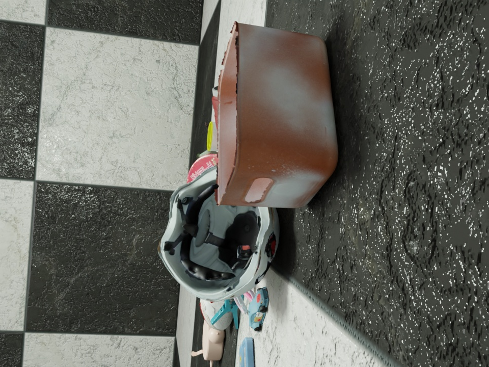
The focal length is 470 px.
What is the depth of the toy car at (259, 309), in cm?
100.1
